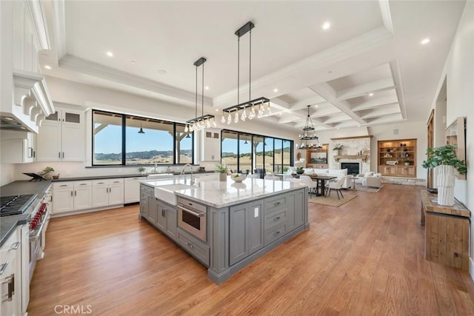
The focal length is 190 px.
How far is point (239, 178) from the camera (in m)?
3.50
